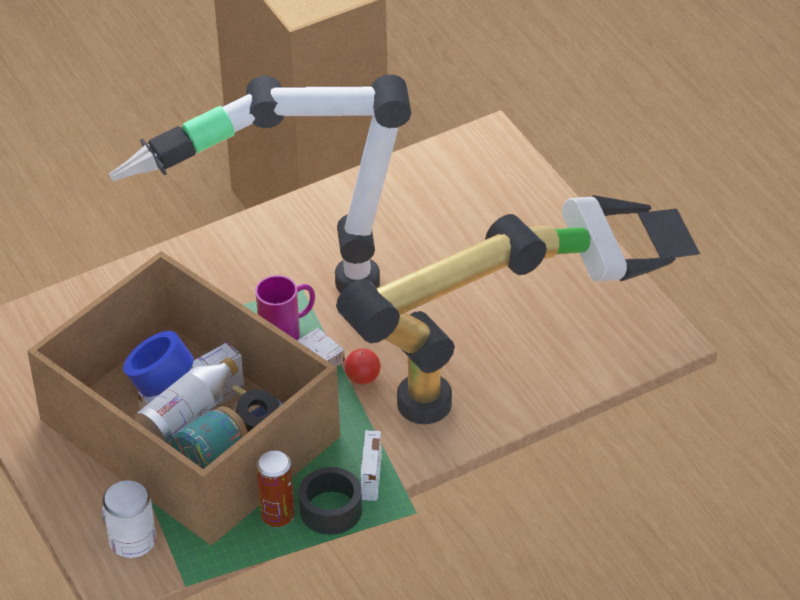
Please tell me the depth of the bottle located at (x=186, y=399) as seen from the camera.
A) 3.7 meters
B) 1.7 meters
A

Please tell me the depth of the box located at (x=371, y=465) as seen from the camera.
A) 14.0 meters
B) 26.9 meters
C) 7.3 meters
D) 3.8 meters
D

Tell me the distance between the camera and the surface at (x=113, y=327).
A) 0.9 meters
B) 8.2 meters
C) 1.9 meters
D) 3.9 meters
D

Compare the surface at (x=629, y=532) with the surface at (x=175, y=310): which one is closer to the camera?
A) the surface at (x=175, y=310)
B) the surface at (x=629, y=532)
A

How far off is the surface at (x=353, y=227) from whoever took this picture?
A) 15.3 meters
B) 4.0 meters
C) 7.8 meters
B

